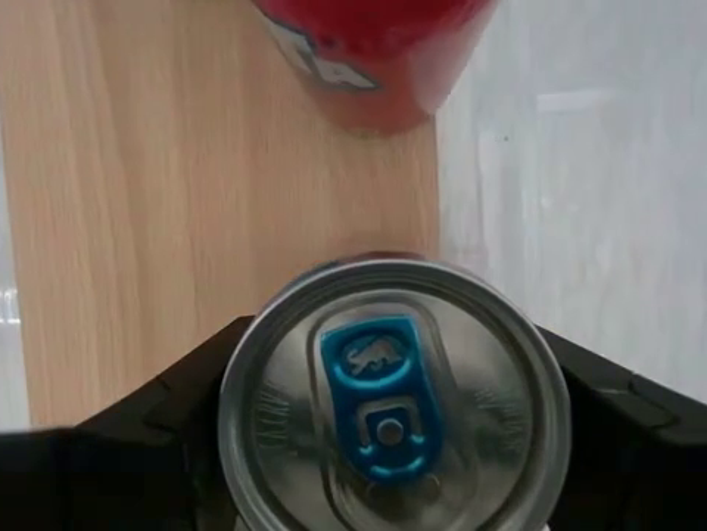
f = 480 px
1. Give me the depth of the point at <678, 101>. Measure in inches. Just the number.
9.2
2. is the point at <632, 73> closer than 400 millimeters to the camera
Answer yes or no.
Yes.
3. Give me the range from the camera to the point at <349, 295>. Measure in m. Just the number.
0.071
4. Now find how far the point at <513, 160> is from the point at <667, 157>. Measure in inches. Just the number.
2.9
